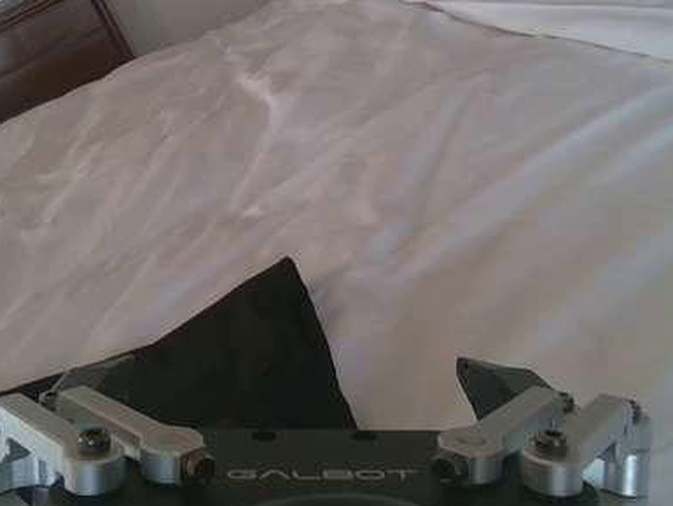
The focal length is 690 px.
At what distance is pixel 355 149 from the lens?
54.2cm

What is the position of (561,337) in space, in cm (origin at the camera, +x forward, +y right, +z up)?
(30.8, 9.6, -3.6)

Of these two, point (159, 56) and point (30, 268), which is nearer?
point (30, 268)

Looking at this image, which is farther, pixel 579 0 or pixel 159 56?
pixel 159 56

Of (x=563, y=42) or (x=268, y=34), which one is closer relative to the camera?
(x=563, y=42)

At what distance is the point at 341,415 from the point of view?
31.8 centimetres

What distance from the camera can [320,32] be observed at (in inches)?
37.24

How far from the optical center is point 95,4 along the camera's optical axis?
2.83 m

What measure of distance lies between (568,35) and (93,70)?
275.7 centimetres

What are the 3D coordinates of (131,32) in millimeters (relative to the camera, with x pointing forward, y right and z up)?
(3369, -1047, 1130)

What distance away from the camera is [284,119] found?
0.68 metres

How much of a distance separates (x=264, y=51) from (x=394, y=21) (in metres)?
0.33

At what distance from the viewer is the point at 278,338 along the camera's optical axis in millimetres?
367

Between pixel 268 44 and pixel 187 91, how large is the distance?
0.17 metres

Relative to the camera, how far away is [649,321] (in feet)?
0.96

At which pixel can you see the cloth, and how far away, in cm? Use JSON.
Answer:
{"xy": [240, 359], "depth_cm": 36.1}

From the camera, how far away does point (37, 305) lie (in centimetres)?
53.5

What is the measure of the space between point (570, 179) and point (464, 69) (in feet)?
0.68
